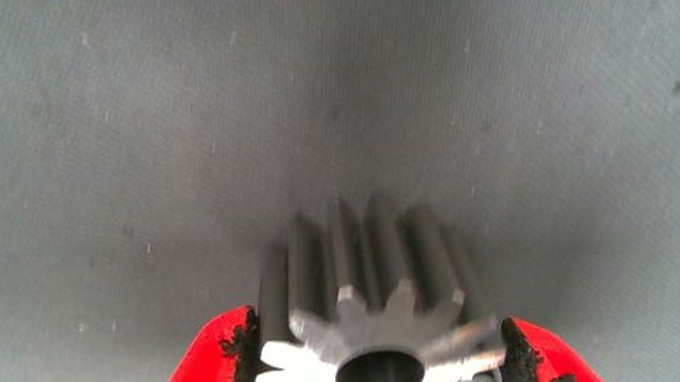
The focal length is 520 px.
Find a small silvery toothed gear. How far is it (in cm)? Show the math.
Position in the image: (380, 333)
Edge pixels: (261, 351), (480, 290)
Size in pixels = √((480 − 261)² + (351 − 290)²) = 227 px
Real size ≈ 3.5 cm
Distance = focal length × real size ÷ size in pixels = 520 × 3.5 ÷ 227 = 8.0 cm
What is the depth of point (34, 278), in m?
0.100
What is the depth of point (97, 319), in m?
0.108
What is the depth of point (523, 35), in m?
0.079
